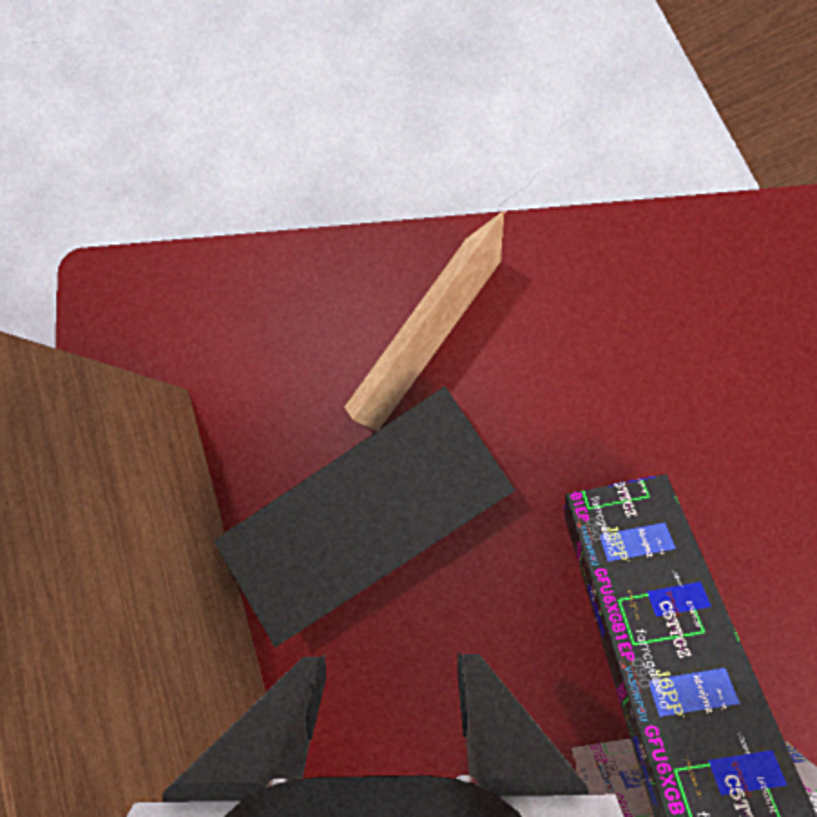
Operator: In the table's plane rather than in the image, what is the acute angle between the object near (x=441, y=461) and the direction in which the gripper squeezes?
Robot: 33°
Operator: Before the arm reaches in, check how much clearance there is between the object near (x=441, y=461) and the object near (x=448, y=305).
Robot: 0.7 centimetres
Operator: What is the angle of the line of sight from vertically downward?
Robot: 11°
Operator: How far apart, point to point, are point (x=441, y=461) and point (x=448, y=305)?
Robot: 8.0 centimetres
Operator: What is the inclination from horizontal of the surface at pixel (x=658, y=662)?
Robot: 28°
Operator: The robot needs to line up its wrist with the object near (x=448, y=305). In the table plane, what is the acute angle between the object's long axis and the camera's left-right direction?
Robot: 54°
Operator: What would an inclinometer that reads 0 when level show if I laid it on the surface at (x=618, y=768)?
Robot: 90°
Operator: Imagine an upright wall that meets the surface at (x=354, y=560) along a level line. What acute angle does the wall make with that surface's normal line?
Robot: 0°
